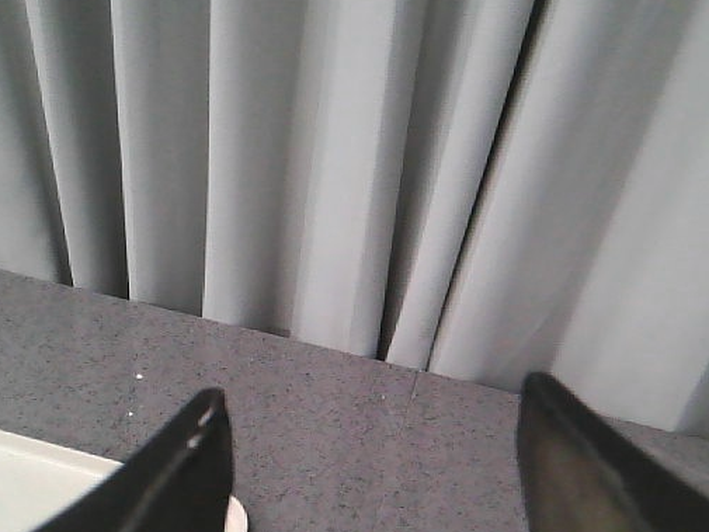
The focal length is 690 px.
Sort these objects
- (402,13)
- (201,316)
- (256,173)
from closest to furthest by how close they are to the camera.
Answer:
(402,13)
(256,173)
(201,316)

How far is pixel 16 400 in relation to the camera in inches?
23.57

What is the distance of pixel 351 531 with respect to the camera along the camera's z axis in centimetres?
52.2

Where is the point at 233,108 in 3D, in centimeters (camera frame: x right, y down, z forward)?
(-10.4, -13.6, 59.8)

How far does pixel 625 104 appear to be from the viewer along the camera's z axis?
0.549 meters

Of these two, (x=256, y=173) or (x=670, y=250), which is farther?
(x=256, y=173)

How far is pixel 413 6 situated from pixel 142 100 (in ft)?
0.880

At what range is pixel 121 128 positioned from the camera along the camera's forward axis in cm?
63.9

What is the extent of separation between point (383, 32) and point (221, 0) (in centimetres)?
13.3

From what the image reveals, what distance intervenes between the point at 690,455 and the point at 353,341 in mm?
324

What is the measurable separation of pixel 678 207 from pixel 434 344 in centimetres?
25.3

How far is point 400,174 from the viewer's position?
0.600m

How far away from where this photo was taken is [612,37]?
51.0 centimetres

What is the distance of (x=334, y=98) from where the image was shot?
0.579 m

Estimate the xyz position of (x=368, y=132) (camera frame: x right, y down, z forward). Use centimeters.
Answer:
(1.2, -11.1, 57.1)

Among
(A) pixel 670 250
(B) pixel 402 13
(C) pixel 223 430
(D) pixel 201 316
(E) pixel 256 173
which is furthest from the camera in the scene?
(D) pixel 201 316

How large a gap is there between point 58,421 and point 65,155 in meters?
0.252

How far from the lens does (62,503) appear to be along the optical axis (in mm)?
515

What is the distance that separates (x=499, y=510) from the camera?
55.2cm

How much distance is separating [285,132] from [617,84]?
285mm

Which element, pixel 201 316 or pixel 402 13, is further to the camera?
pixel 201 316

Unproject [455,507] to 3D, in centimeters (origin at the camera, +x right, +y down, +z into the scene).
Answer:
(7.9, 18.9, 55.0)
